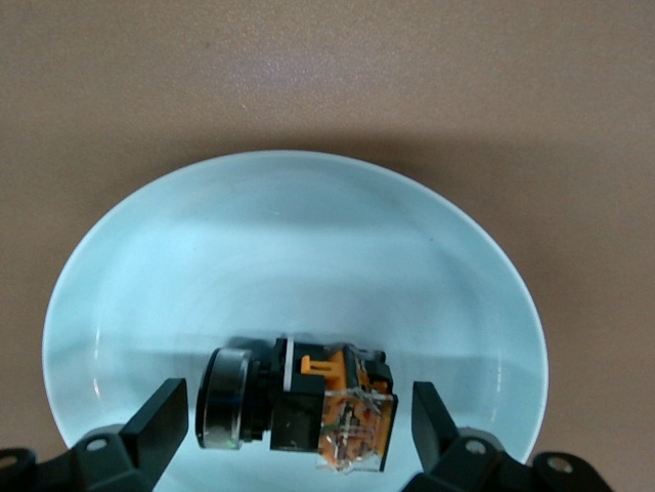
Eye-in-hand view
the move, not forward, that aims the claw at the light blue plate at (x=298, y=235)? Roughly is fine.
Left by 0cm / up by 7cm
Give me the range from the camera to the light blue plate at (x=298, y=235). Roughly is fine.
14cm
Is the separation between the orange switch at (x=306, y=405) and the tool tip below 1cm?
No
